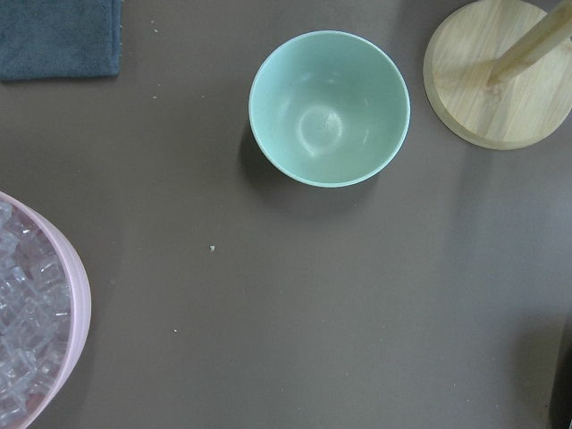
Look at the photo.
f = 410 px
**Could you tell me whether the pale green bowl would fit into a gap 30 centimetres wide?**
Yep.

